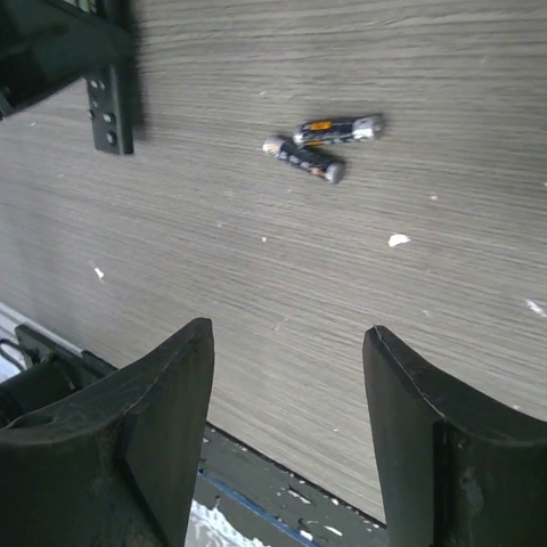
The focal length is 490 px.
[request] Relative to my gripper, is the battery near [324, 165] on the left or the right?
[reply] Easy: right.
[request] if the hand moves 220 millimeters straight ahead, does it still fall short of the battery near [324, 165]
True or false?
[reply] False
